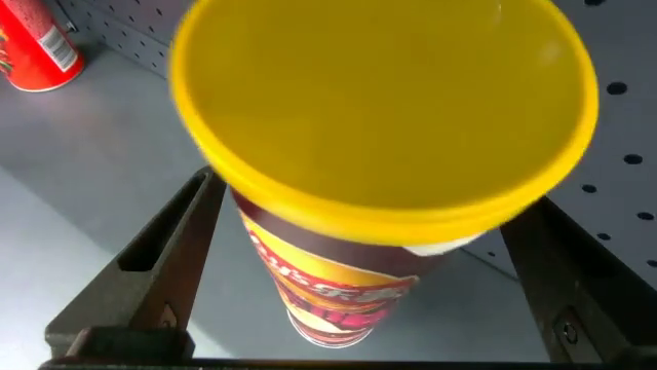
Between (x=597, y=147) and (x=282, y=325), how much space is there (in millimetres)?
199

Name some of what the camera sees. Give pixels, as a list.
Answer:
- can [339, 288]

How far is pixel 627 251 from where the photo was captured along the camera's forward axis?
17.3 centimetres

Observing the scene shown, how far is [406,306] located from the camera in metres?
0.234

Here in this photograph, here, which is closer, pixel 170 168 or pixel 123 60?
pixel 170 168

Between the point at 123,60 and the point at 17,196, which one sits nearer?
the point at 17,196

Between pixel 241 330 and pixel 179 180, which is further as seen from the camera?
pixel 179 180

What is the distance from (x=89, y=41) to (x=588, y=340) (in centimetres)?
46.3

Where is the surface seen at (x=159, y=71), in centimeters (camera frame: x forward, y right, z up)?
(32.6, -16.3, 11.1)

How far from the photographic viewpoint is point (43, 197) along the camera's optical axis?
0.852ft

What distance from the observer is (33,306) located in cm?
21.8

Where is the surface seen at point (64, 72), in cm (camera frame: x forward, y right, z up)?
(32.0, -25.2, 10.8)

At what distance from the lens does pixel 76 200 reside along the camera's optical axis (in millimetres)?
260

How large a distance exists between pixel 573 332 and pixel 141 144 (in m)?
0.315

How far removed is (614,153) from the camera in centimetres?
14.4

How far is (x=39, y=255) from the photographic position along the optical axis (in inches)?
9.29

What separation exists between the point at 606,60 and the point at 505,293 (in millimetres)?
175

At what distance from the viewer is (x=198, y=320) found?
0.724 ft
